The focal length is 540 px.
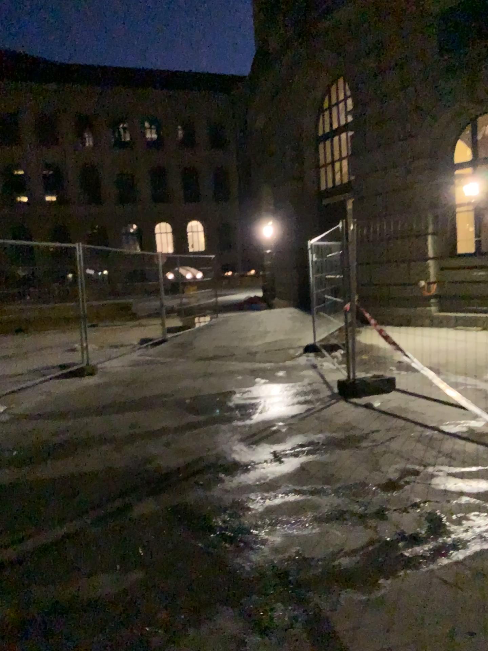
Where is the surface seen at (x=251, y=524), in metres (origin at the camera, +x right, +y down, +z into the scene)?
(0.05, 1.16, 3.05)

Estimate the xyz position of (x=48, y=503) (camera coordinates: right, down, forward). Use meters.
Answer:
(-1.23, 1.17, 3.43)

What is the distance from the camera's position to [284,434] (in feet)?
15.1

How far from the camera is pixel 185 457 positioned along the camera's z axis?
4.18m

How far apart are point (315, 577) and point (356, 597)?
225 mm

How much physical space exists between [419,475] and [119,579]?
6.76ft

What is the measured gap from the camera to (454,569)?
251 cm

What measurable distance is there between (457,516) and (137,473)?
2.14 m

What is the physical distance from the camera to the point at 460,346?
4789mm

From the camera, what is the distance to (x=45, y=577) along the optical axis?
257 cm

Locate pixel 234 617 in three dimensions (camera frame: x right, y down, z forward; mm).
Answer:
(-38, 1240, 2242)

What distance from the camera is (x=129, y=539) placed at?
2926 millimetres

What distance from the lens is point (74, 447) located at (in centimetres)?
447

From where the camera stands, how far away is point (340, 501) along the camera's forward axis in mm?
3285

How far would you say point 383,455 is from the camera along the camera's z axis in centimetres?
400
